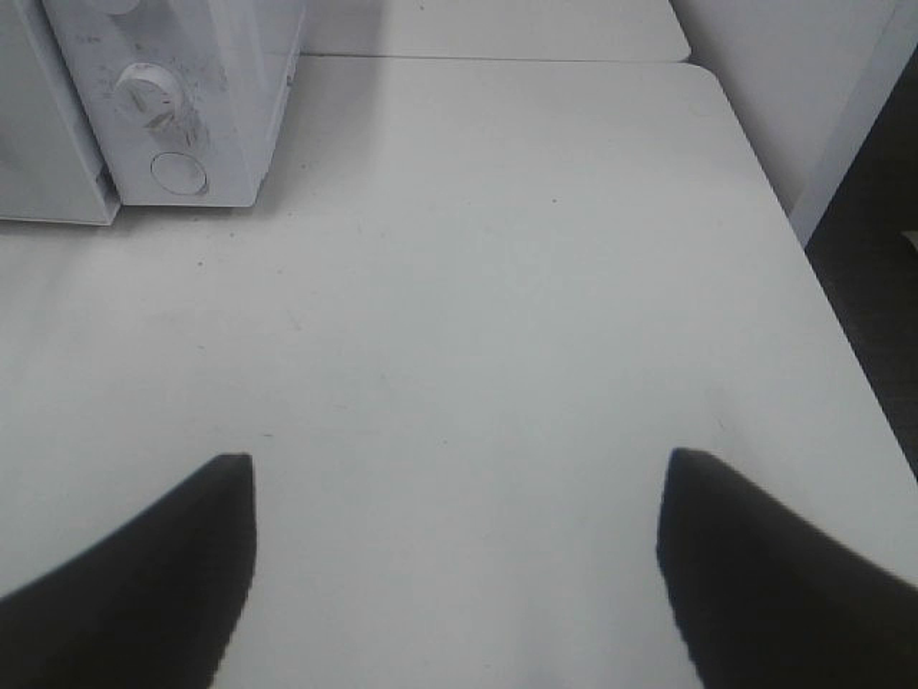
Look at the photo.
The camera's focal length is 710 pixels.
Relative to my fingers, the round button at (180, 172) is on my left.
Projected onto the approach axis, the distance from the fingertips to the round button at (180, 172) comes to 39 cm.
